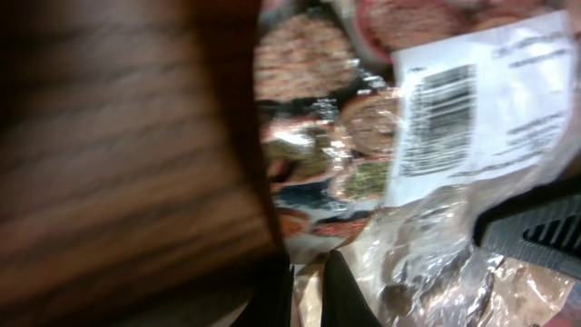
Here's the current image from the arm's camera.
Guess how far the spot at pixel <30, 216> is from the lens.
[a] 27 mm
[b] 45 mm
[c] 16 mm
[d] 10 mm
[b] 45 mm
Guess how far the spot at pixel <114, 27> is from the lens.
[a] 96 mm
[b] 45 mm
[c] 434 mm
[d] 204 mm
[b] 45 mm
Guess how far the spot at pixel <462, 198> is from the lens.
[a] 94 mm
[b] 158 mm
[a] 94 mm
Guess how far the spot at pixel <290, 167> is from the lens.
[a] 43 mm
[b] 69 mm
[b] 69 mm
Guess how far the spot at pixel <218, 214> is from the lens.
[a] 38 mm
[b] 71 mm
[b] 71 mm
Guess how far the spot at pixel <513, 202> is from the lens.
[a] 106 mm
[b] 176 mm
[a] 106 mm
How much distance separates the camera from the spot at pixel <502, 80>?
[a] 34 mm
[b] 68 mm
[b] 68 mm
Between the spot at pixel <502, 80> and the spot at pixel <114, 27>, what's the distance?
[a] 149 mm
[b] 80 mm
[b] 80 mm
